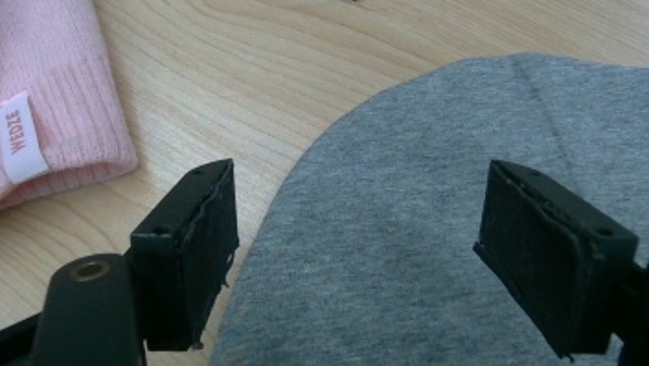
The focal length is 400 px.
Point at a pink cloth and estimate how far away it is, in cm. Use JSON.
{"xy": [17, 34], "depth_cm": 16.5}
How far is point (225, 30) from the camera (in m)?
0.170
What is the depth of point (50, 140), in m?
0.139
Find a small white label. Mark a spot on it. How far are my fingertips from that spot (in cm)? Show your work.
Where the fingertips would meet: pixel (356, 183), depth ≈ 11.2 cm
Small white label: pixel (26, 164), depth ≈ 13.1 cm
Ahead = object depth − fingertip depth = 13.1 − 11.2 = 1.9 cm
Right of the fingertips ≈ -10.7 cm
Down from the fingertips ≈ -0.5 cm
Total distance = √(ahead² + right² + down²) = √(1.9² + (-10.7)² + (-0.5)²) = 10.9 cm
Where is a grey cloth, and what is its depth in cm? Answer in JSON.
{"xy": [370, 300], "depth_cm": 12.3}
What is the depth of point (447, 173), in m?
0.141
